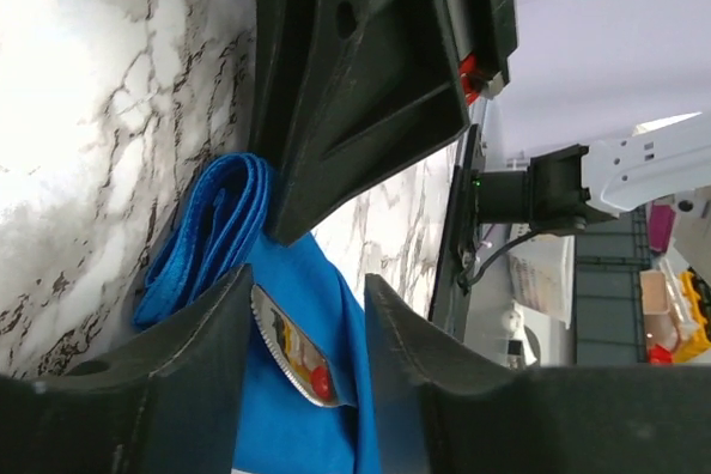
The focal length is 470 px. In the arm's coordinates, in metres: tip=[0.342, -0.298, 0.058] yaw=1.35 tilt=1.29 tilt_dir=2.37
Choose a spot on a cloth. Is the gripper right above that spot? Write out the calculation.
Cloth: at (297, 441)
Where the gripper would land: (218, 282)
Error right in the image ≈ 0.038 m
Error up in the image ≈ -0.065 m
Image right, in the arm's axes = (cos(yaw), sin(yaw)) = (cos(1.35), sin(1.35)) = (0.219, 0.976)
Image up, in the arm's axes = (-sin(yaw), cos(yaw)) = (-0.976, 0.219)
Move = error right × image right + error up × image up = 0.038 × (0.219, 0.976) + (-0.065) × (-0.976, 0.219) = (0.072, 0.023) m
New position = tip + move = (0.342, -0.298) + (0.072, 0.023) = (0.414, -0.275) m
Length of the move = √(0.072² + 0.023²) = 0.076 m
Lined up (within 0.02 m)? 0.076 ≥ 0.02, so no
